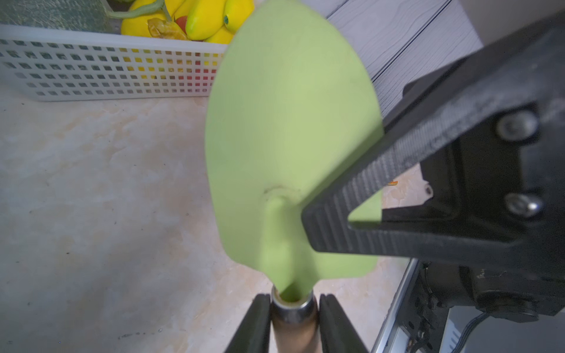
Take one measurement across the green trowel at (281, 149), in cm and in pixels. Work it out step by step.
Actual size: about 5.0 cm
Opposite edges: (205, 146), (361, 153)
Size in the image = sqrt((361 - 205)^2 + (153 - 146)^2) = 156 px
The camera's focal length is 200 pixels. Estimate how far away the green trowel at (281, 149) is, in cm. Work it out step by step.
Depth = focal length * actual size / size in the image = 200 * 5.0 / 156 = 6.4 cm
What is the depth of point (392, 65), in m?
0.502
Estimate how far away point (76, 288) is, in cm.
17.9
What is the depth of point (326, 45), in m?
0.055
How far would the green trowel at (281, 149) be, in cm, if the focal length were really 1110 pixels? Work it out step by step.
Depth = focal length * actual size / size in the image = 1110 * 5.0 / 156 = 35.6 cm
